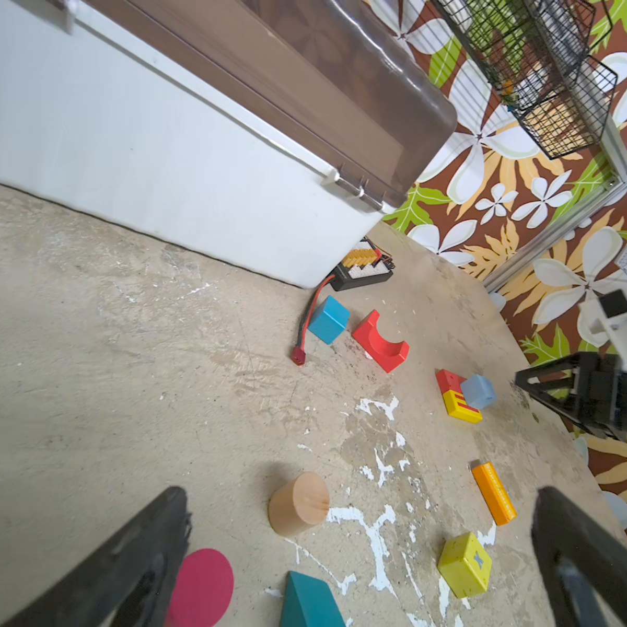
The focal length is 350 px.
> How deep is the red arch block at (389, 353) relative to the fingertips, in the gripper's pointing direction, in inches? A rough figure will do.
Roughly 11 in
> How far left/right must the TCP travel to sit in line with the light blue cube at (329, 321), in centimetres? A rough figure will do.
Left 3 cm
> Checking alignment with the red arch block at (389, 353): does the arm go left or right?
Right
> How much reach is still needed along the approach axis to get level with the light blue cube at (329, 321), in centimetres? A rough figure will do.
Roughly 25 cm
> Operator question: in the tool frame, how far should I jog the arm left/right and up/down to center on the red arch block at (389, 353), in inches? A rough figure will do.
Right 1 in / down 5 in
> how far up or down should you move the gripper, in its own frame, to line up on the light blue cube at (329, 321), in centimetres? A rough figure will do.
Down 8 cm
